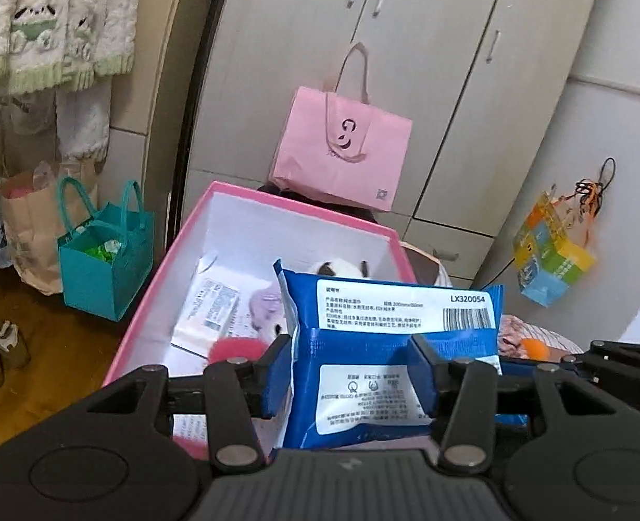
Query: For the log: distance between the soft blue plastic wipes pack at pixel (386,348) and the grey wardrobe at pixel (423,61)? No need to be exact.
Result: 101 cm.
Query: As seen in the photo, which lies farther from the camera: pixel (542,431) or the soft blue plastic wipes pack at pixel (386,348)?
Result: The soft blue plastic wipes pack at pixel (386,348).
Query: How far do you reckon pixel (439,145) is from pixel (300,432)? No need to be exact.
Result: 109 cm.
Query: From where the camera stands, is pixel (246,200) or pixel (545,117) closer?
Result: Pixel (246,200).
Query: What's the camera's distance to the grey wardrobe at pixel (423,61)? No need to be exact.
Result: 94 cm.
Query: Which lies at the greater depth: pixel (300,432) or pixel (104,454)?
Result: Pixel (300,432).
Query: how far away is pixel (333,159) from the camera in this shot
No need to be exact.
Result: 95 cm.
